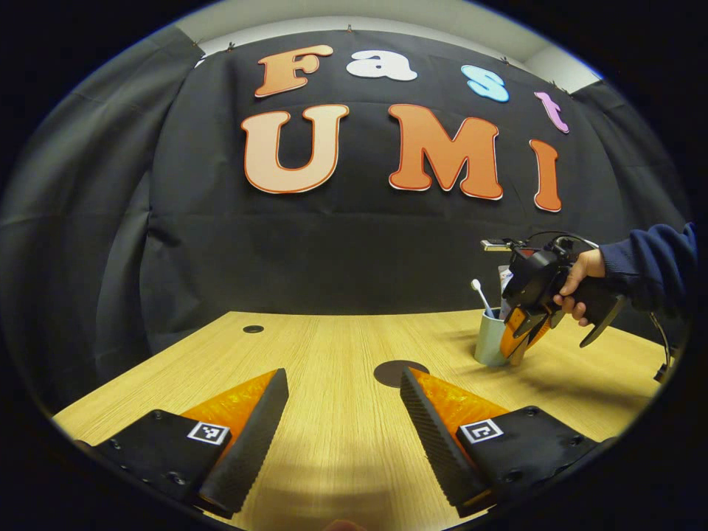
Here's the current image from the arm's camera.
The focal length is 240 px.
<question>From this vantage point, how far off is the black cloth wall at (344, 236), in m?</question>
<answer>approx. 0.662 m</answer>
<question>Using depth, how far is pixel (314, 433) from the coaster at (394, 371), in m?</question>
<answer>approx. 0.209 m</answer>
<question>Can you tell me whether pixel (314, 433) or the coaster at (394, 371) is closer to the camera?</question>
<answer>pixel (314, 433)</answer>
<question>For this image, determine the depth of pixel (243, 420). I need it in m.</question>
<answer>approx. 0.076 m</answer>
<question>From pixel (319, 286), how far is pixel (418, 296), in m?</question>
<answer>approx. 0.309 m</answer>
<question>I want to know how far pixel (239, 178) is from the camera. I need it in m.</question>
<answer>approx. 0.608 m</answer>
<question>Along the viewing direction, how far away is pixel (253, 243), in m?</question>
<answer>approx. 0.653 m</answer>
